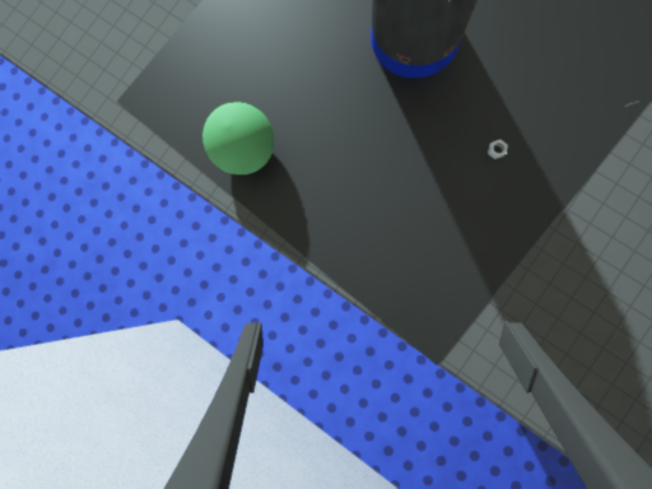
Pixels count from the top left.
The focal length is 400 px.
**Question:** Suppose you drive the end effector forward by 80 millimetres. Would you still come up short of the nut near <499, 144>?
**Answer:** yes

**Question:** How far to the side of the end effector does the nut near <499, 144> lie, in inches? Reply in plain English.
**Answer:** Lining my fingers up with the nut near <499, 144> takes a sideways move of 3.3 inches to the right.

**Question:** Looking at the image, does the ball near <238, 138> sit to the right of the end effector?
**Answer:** no

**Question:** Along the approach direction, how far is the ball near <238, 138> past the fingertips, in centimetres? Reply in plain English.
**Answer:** The approach depth from the fingertips to the ball near <238, 138> is about 8.5 centimetres.

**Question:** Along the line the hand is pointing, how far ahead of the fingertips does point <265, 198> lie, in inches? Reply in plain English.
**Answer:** Moving straight along its axis, the tool tip reaches the level of point <265, 198> after 4.1 inches.

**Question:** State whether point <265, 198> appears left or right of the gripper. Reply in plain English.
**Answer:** In this image, point <265, 198> sits on the gripper's left.

